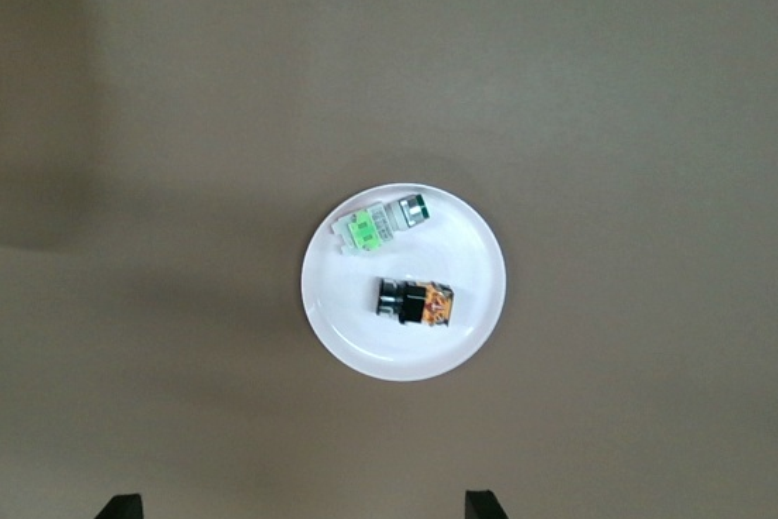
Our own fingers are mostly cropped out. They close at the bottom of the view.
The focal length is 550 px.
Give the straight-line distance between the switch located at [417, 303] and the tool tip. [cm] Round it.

Approximately 34 cm

